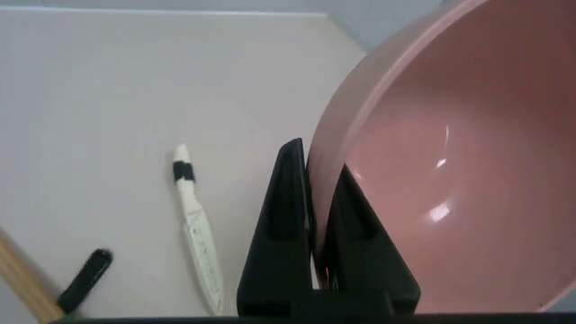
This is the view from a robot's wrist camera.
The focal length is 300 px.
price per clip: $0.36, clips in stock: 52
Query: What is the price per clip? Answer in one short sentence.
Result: The price per clip is $0.36.
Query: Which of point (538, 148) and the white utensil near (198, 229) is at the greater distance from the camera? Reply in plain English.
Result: Ranking point (538, 148) and the white utensil near (198, 229) by depth, the farther comes out as the white utensil near (198, 229).
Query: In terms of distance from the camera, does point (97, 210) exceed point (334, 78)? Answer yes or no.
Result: no
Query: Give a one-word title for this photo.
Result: Grasping
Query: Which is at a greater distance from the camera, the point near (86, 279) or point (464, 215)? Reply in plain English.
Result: From the camera's viewpoint, the farther of the point near (86, 279) and point (464, 215) is the point near (86, 279).
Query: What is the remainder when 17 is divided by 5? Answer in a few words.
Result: The remainder is 2
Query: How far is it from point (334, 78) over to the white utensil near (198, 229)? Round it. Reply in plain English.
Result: Point (334, 78) and the white utensil near (198, 229) sit about 0.47 metres from each other.
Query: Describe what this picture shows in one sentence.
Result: A black gripper holds the rim of a shiny pink bowl-like object above a pale tabletop with a slim white item, a small black item and something tan and stick-like on it.
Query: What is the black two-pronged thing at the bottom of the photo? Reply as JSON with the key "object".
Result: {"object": "gripper"}
